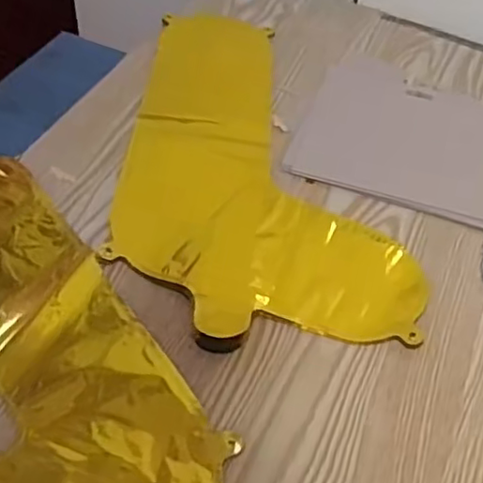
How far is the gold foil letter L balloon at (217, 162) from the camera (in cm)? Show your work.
Edge pixels: (165, 18), (372, 343)
Physical span ~ 34.4 cm
Apparent span = sqrt((372 - 165)**2 + (343 - 18)**2) = 385 px
Focal length ~ 640 px
Depth = focal length * physical span / apparent span = 640 * 34.4 / 385 = 57.2 cm
